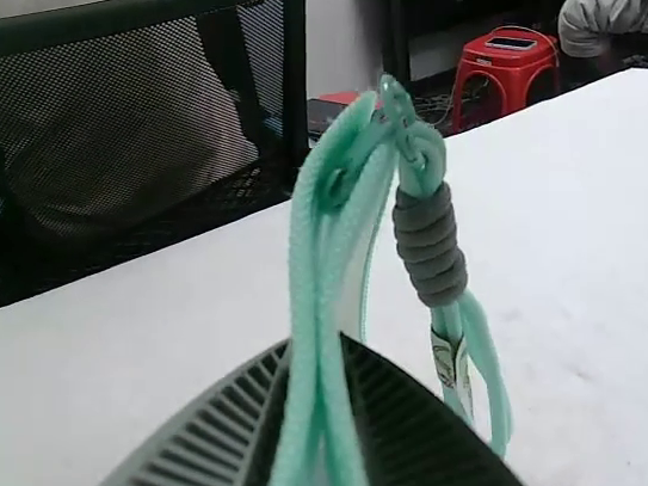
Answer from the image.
The range from the camera to the spot at pixel (364, 220) is 13.8 cm.
In camera coordinates, the grey bead at (430, 237) has a depth of 15.6 cm.
Relative to the camera, the spot at pixel (392, 385) sits at a depth of 10.9 cm.
The camera's distance to the spot at pixel (318, 318) comes out to 12.2 cm.
In camera coordinates, the spot at pixel (281, 408) has a depth of 10.6 cm.
The 3D distance between the spot at pixel (392, 385) and the spot at pixel (318, 318) comes to 2.3 cm.
